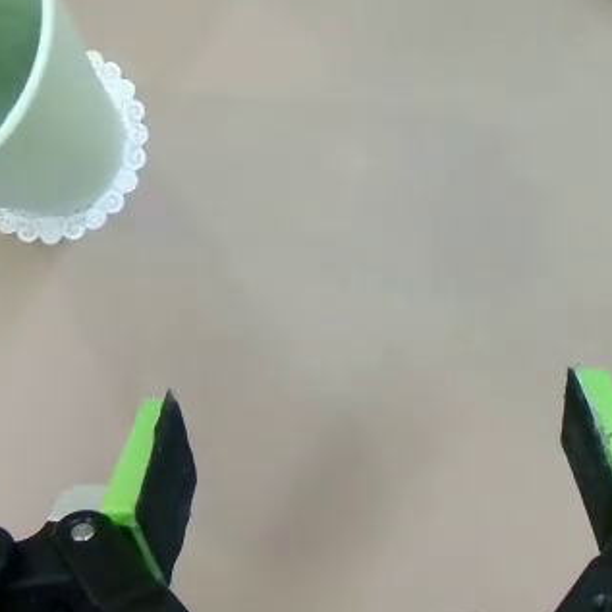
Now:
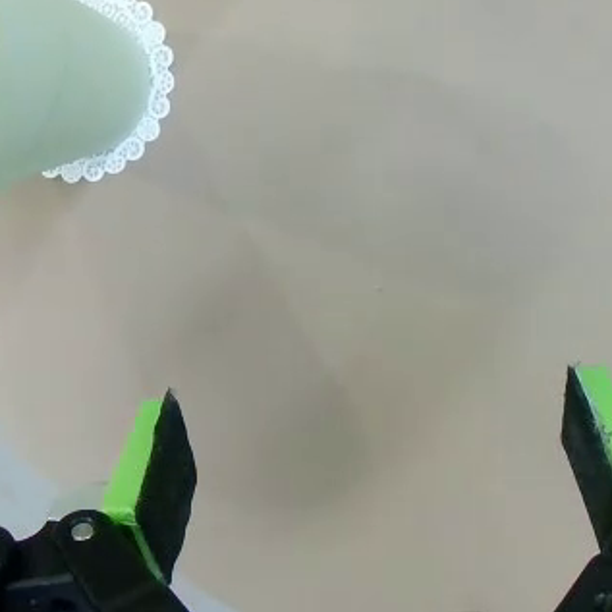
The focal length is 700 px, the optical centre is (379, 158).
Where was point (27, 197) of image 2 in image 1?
[7, 265]
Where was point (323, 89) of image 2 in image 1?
[290, 123]
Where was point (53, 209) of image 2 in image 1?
[37, 267]
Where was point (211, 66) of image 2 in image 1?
[182, 114]
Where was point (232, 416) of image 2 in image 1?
[243, 461]
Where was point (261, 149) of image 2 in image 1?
[239, 185]
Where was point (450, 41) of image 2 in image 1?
[397, 67]
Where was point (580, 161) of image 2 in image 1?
[529, 157]
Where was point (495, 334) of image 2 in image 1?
[486, 330]
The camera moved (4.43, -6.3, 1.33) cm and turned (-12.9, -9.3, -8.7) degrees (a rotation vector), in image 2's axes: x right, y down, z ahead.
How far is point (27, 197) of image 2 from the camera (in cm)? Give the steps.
Match in image 1: (7, 265)
Lens distortion: too large to triangulate
Estimated depth ≈ 31.3 cm
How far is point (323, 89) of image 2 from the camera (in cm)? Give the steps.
Match in image 1: (290, 123)
Lens distortion: small
Corrected for the turn = (290, 123) rotated by (12.9, 9.3, 8.7) degrees = (422, -43)
Parallax in y = -43 - 89 = -132 px
Pixels from centre = -43 - 158 = -201 px
Depth = (focal length · move down - pixels from centre · move ahead) / parallax = (700 · (-6.3) - (-201) · 1.33) / (-132) = (-4410 - (-267.33)) / (-132) = -4142.67 / (-132) = 31.4 cm
